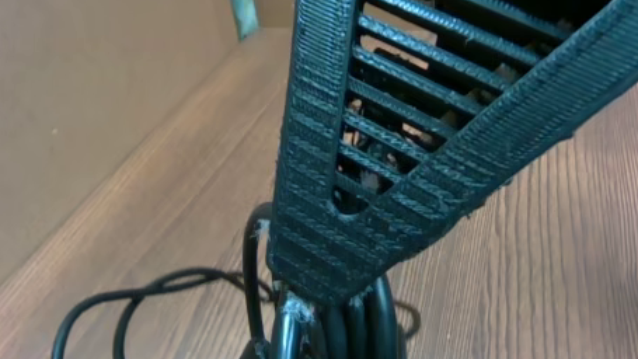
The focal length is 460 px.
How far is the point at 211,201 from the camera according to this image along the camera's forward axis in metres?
0.601

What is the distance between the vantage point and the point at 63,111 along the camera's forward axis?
0.593 m

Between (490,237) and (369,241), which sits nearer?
(369,241)

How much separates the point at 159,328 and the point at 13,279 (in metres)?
0.231

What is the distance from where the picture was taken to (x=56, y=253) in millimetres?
563

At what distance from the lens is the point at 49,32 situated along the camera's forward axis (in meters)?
0.561

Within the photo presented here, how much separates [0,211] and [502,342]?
57.4cm

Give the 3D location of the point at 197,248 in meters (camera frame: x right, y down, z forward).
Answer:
(-0.148, 0.084, 0.540)

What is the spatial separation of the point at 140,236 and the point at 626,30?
22.87 inches

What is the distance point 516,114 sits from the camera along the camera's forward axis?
66 mm

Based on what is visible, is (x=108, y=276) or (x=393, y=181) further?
(x=108, y=276)

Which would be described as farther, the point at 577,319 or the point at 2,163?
the point at 2,163

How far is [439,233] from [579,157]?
1.932 feet

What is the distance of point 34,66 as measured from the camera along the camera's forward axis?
0.546m

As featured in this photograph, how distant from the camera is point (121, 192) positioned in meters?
0.641

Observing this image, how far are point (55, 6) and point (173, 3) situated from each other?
229mm

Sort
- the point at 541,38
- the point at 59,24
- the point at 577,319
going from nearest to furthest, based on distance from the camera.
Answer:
the point at 541,38, the point at 577,319, the point at 59,24

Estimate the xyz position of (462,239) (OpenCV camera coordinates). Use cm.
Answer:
(15.5, 6.5, 50.4)

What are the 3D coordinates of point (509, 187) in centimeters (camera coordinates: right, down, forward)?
(22.5, 1.0, 55.5)

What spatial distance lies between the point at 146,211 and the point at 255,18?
0.564m

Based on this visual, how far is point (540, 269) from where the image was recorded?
0.463 m

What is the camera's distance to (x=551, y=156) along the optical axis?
58.6 cm

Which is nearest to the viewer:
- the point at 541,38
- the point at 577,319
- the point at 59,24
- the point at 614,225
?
the point at 541,38
